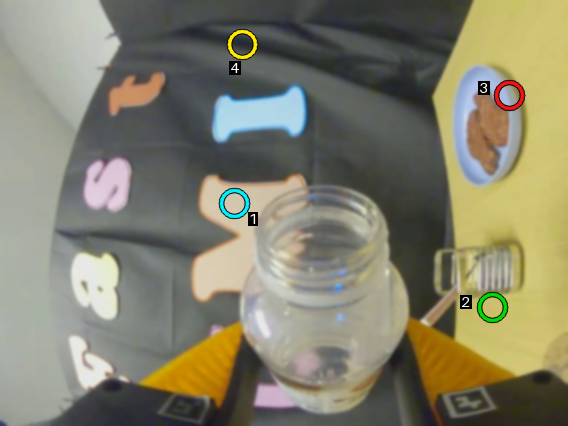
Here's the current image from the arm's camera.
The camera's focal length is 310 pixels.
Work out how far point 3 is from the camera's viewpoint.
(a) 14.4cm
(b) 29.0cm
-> (b) 29.0cm
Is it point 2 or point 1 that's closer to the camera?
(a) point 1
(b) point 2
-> (b) point 2
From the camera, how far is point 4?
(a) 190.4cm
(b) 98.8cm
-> (b) 98.8cm
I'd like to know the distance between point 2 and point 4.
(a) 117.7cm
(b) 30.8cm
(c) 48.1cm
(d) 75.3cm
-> (a) 117.7cm
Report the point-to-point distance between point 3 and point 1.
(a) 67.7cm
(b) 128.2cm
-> (a) 67.7cm
